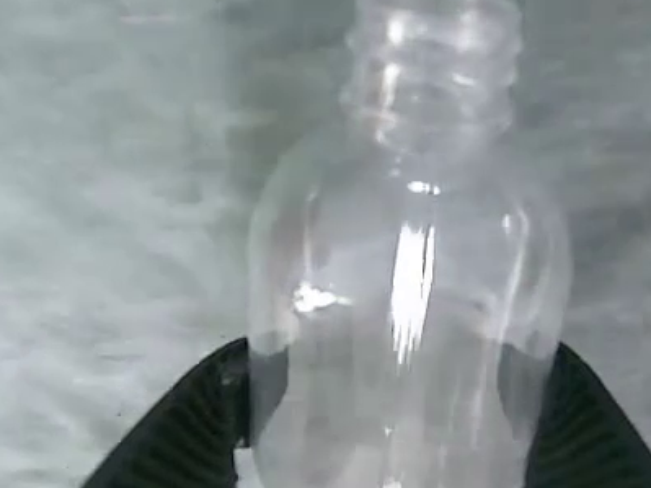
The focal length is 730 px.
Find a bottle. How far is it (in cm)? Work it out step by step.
Pixel: (410, 253)
Edge pixels: (250, 303), (565, 303)
Size in the image = 565 − 250 = 315 px
Real size ≈ 5.2 cm
Depth = focal length × real size ÷ size in the image = 730 × 5.2 ÷ 315 = 12.1 cm
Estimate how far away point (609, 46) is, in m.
0.107
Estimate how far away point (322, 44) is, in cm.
10.8
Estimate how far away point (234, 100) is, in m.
0.113
